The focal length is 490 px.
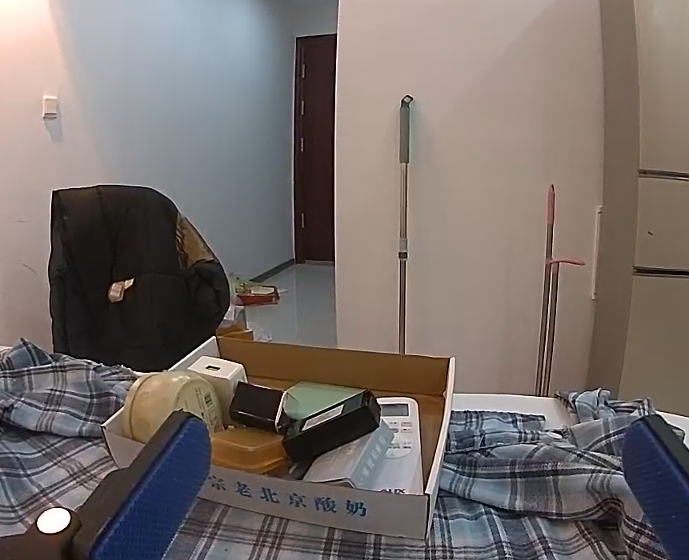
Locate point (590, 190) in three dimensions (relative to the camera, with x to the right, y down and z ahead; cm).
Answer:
(82.0, -30.6, 149.0)

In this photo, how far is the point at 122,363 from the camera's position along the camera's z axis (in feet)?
4.905

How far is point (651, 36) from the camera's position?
0.930m

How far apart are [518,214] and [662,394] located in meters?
0.768

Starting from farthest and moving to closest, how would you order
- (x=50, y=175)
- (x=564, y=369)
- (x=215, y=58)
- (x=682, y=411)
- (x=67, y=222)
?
(x=215, y=58)
(x=50, y=175)
(x=564, y=369)
(x=67, y=222)
(x=682, y=411)

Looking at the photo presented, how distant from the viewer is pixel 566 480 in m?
0.269

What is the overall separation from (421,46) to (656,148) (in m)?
0.908

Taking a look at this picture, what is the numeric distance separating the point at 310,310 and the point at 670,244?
8.054ft

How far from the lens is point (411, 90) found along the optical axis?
1612 millimetres

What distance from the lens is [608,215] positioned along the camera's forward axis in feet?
4.486

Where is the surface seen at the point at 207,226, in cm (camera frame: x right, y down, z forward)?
(-92.9, -35.3, 322.6)

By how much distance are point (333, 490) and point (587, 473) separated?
0.506ft

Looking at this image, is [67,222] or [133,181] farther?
[133,181]

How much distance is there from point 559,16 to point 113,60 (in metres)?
2.070

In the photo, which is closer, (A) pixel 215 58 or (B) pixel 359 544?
(B) pixel 359 544

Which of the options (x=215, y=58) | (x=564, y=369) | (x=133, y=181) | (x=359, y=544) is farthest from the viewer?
(x=215, y=58)

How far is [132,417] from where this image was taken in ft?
1.038

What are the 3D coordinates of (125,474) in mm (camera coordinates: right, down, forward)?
(-44, 37, 84)

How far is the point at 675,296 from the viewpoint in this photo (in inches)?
41.40

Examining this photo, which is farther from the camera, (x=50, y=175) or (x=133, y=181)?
(x=133, y=181)

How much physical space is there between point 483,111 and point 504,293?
25.04 inches

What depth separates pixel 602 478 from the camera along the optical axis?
0.800 ft

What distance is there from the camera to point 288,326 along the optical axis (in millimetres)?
2940
